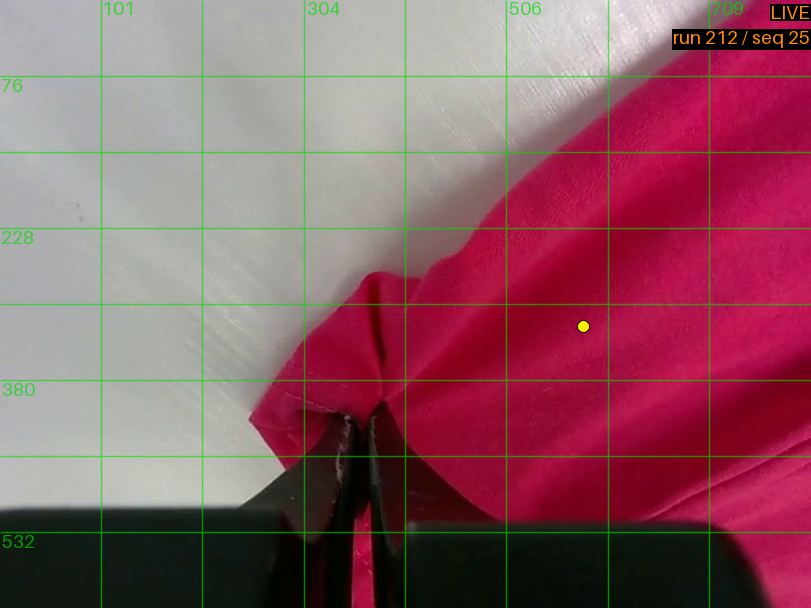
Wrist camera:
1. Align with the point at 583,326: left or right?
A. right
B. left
A
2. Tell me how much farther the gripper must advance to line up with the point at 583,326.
0.6 cm
